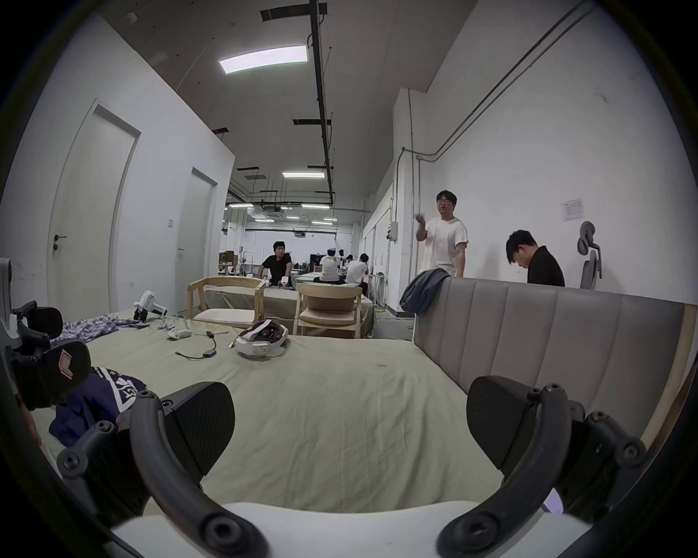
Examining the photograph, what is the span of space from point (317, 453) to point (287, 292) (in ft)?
7.400

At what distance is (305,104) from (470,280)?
6076 millimetres

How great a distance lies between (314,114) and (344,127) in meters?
0.988

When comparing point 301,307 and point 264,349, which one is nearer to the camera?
point 264,349

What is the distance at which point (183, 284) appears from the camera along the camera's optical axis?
8.645ft

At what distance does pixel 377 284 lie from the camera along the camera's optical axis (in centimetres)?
531.1

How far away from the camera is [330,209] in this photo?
736.3 cm

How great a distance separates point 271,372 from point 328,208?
7336 millimetres

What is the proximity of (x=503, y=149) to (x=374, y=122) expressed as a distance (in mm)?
4447

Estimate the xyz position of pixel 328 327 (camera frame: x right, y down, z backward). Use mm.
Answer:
(-171, 388, -1663)

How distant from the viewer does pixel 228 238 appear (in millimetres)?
6909

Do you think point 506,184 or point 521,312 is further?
point 506,184

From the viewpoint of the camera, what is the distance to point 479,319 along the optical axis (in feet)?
1.820

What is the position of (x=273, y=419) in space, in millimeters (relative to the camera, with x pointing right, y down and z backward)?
(-183, 341, -408)

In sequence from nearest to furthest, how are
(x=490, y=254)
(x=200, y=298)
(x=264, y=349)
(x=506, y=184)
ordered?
(x=264, y=349)
(x=200, y=298)
(x=506, y=184)
(x=490, y=254)

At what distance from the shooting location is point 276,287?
3.191m

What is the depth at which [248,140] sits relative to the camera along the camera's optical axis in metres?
5.407

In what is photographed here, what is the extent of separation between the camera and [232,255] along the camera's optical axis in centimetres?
601.9

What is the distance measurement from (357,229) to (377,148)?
116.88 inches

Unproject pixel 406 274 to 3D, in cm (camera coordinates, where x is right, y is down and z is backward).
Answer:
(110.8, -10.2, -385.0)

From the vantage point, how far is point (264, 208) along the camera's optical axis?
704.9 cm

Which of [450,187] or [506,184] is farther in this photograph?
[450,187]

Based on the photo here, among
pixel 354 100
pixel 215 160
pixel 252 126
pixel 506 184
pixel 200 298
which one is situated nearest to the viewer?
pixel 200 298
